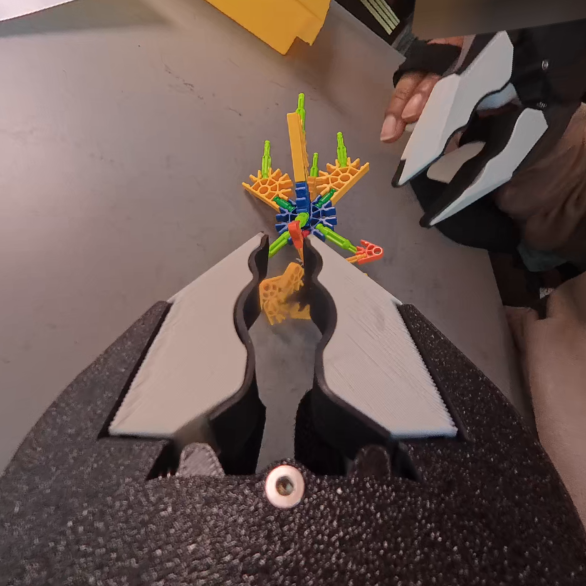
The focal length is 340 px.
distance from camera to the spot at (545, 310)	332 mm
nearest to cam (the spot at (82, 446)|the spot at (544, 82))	the spot at (82, 446)
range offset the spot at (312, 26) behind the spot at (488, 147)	106 mm
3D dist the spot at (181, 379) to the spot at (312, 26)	373 mm
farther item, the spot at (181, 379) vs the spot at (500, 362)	the spot at (500, 362)
